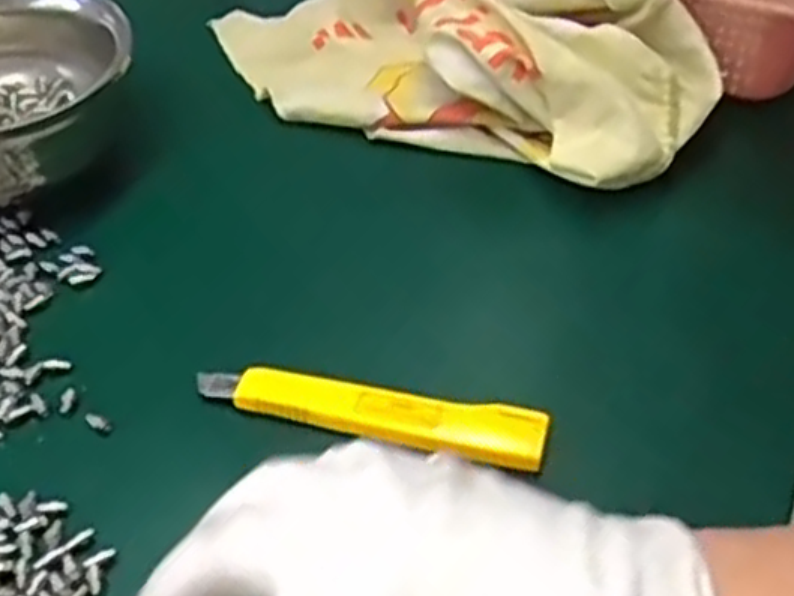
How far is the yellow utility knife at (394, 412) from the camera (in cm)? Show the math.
Edges: (195, 380), (547, 445)
True size across the view ≈ 12.9 cm
Apparent size = √((547 − 195)² + (445 − 380)²) = 358 px
Focal length ≈ 1000 px
Distance from the camera = focal length × true size / apparent size = 1000 × 12.9 / 358 = 36.0 cm
